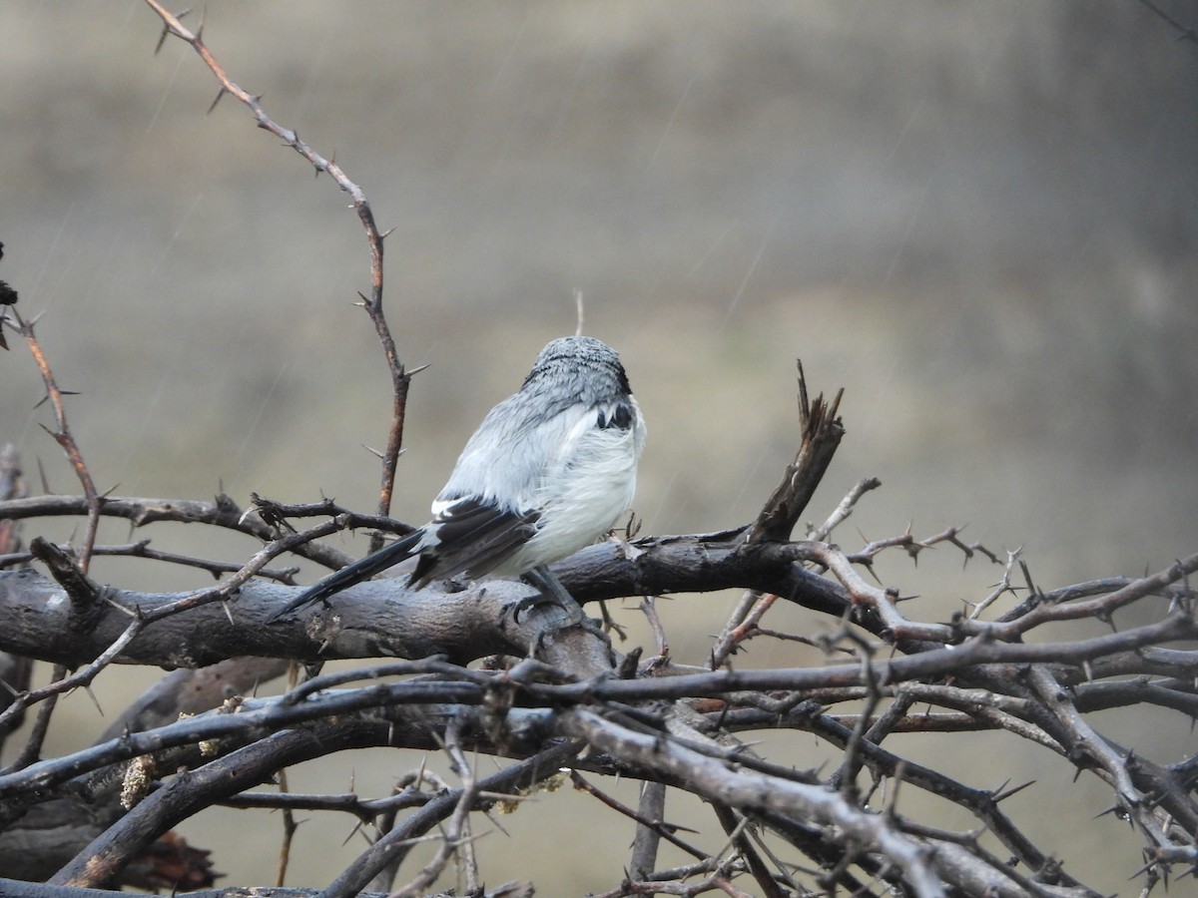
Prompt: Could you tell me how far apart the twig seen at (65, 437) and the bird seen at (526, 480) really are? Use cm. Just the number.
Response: 17.5

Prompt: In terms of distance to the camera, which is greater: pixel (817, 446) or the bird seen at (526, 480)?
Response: bird seen at (526, 480)

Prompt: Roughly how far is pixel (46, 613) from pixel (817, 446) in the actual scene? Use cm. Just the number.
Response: 28.8

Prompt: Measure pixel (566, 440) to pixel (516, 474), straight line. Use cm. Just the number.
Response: 2.5

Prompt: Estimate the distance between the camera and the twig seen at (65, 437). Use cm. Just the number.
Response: 61.4

